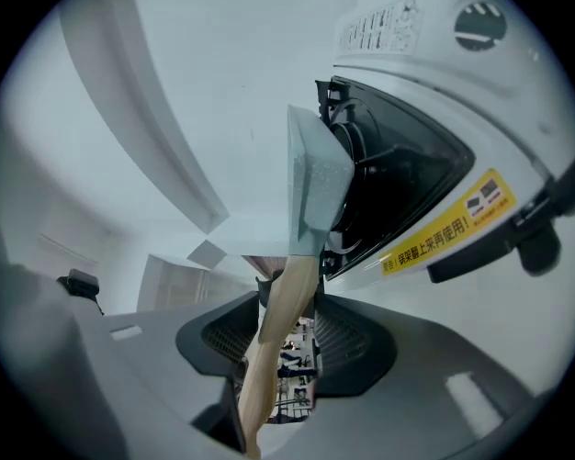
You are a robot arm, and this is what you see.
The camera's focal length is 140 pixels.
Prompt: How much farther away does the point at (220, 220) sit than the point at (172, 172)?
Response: 16.9 inches

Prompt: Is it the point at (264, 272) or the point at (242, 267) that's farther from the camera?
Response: the point at (264, 272)

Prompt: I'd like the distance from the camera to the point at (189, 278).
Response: 99.4 inches

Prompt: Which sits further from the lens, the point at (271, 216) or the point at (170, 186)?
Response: the point at (271, 216)

